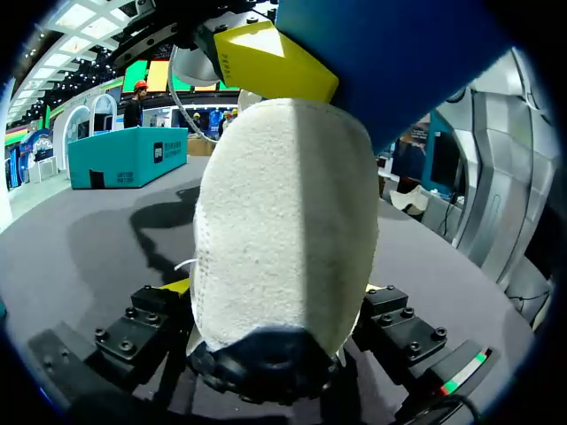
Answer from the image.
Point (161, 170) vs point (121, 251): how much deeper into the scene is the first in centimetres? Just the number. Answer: 30
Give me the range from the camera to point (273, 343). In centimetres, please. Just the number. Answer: 4
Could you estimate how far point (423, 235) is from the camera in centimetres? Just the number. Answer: 27
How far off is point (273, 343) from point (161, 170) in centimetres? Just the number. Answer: 54
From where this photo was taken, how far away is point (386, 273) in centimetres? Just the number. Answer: 17
